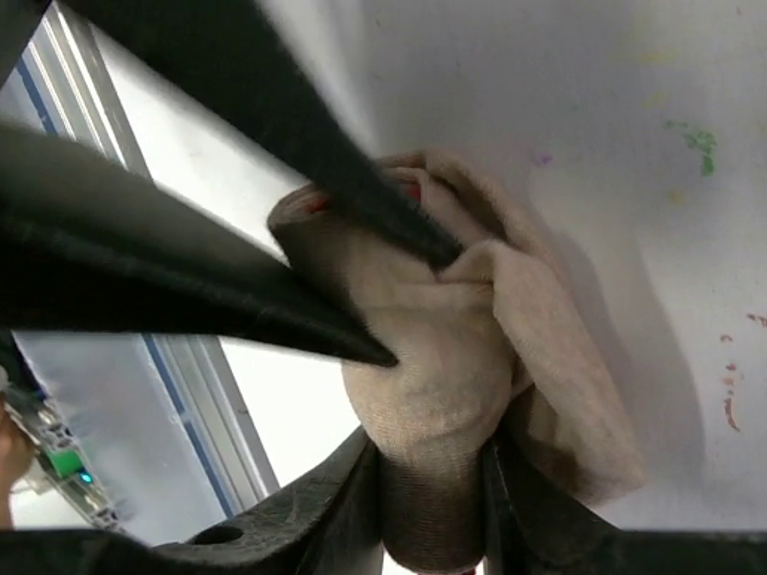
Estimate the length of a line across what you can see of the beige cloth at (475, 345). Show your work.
Real size ≈ 4.5 cm
Edge pixels: (349, 392), (575, 310)
Size in the image = √((575 - 349)² + (392 - 310)²) = 240 px
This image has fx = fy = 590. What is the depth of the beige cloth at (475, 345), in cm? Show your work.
Depth = focal length · real size / size in the image = 590 · 4.5 / 240 = 11.1 cm
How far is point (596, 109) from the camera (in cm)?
9.8
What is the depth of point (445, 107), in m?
0.119
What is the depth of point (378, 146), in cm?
13.7
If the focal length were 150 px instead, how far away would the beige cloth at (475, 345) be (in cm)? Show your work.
Depth = focal length · real size / size in the image = 150 · 4.5 / 240 = 2.8 cm
